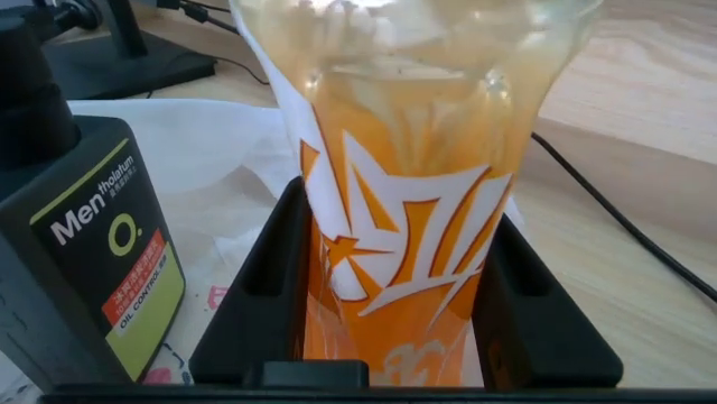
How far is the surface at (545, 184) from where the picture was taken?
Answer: About 11 in.
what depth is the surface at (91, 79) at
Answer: About 15 in.
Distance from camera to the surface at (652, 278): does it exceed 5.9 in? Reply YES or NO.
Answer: YES.
